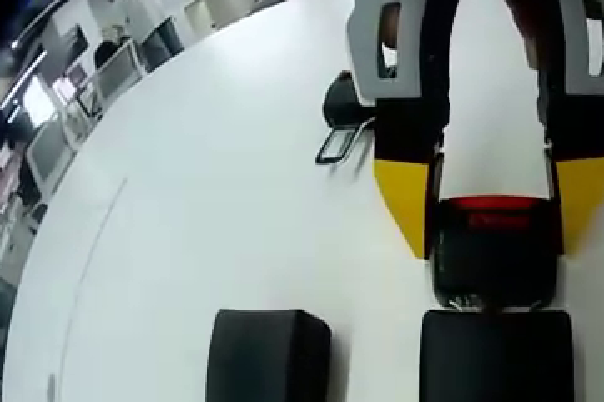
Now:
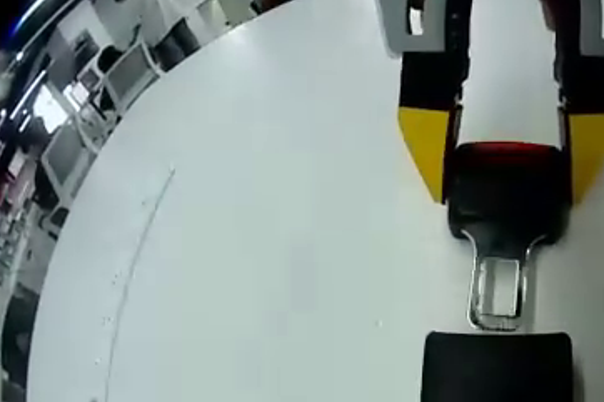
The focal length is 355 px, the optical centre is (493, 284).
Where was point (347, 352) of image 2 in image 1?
[197, 323]
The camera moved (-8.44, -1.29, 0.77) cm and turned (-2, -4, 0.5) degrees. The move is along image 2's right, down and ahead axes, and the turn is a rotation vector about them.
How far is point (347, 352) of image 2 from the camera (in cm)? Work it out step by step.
Same point in image 1: (197, 323)
Lens distortion: too large to triangulate
Estimated depth ≈ 14.4 cm
